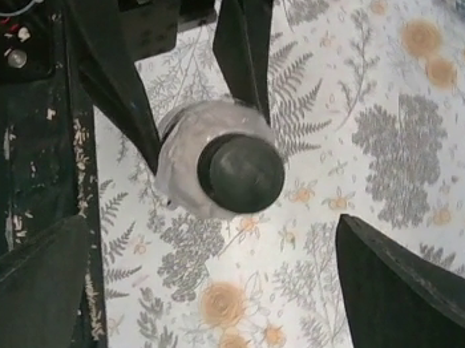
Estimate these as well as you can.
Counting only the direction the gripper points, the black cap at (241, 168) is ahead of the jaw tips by 0.036 m.
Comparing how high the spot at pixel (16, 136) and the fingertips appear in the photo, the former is higher.
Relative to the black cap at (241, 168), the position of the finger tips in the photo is lower.
